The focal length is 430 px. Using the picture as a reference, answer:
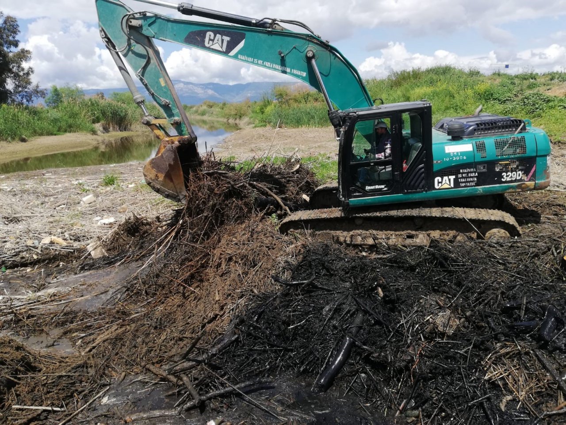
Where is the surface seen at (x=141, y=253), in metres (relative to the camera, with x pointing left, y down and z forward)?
(2.17, 0.63, 6.55)

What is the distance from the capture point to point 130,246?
6887 millimetres

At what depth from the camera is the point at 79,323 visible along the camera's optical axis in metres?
5.15

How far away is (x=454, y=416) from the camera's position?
11.1ft

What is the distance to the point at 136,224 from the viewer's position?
7.19 metres

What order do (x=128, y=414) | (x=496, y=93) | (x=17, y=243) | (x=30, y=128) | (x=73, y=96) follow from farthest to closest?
(x=73, y=96) → (x=30, y=128) → (x=496, y=93) → (x=17, y=243) → (x=128, y=414)

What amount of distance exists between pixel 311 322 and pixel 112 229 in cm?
475

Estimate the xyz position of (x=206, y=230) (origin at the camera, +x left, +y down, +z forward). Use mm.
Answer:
(1110, 256, 6199)

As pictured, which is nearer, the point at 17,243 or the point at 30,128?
the point at 17,243

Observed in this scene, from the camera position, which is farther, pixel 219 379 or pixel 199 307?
pixel 199 307

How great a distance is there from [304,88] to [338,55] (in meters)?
26.9

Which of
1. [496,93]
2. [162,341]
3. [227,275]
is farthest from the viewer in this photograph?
[496,93]

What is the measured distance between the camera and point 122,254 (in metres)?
6.75

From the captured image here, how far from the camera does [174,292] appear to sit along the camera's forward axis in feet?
17.9

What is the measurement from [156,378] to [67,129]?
26.0m

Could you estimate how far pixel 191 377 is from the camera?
13.1ft

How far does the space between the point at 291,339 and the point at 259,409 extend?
81 cm

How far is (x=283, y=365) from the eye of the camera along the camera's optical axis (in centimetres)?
412

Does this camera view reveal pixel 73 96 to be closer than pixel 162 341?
No

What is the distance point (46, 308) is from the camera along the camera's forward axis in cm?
557

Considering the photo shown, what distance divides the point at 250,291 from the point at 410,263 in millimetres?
1896

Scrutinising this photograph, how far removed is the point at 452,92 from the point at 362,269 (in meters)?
17.1

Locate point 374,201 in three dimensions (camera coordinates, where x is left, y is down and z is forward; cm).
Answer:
(-127, -16, 597)
